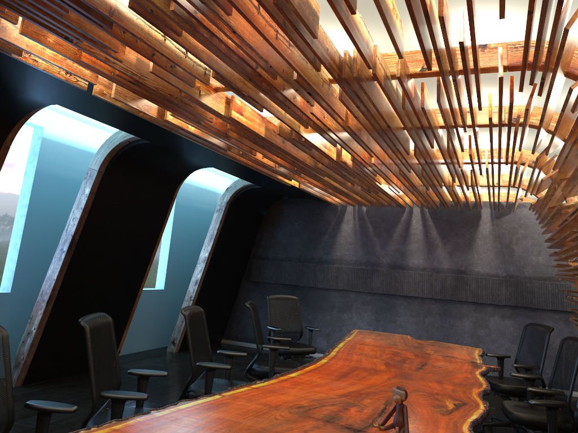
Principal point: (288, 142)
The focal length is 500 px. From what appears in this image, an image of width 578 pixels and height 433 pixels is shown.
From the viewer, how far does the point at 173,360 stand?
26.8 ft

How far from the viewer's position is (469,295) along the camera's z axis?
346 inches

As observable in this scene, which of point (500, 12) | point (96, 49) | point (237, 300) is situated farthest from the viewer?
point (237, 300)

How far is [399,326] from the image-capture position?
911cm

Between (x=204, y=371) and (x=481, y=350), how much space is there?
3568mm

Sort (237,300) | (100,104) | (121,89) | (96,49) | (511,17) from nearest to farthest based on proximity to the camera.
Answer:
1. (96,49)
2. (511,17)
3. (121,89)
4. (100,104)
5. (237,300)

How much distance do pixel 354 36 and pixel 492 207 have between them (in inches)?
289

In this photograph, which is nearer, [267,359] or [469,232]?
[267,359]

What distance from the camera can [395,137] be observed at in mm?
4669

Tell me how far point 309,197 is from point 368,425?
24.0 ft

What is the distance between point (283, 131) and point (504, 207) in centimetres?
578

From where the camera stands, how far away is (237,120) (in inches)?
177

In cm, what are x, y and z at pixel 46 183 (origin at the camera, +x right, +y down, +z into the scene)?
(-342, 58, 696)

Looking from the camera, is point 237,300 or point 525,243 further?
point 237,300

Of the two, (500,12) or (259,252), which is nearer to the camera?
(500,12)

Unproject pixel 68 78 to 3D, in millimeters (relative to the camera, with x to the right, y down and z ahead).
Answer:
(-1719, -500, 3850)

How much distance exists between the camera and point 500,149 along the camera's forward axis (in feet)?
15.7

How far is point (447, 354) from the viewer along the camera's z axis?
223 inches

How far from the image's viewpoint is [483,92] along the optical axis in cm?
512

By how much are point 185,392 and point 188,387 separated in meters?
0.05

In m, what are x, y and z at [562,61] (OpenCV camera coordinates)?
(1.56, -0.46, 2.82)

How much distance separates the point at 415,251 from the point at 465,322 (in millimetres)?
1467

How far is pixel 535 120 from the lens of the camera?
4483 mm
